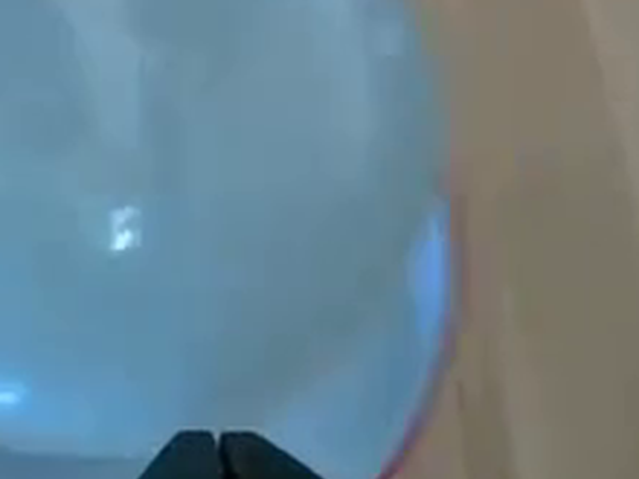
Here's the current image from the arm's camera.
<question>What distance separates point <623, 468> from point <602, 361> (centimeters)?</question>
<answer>3.2 cm</answer>
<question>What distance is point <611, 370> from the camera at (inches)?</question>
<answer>11.9 in</answer>
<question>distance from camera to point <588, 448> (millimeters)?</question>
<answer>291 mm</answer>
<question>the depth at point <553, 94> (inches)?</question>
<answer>13.3 in</answer>
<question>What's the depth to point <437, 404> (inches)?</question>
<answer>11.3 in</answer>
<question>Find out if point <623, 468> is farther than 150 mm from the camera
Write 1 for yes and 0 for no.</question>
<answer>1</answer>
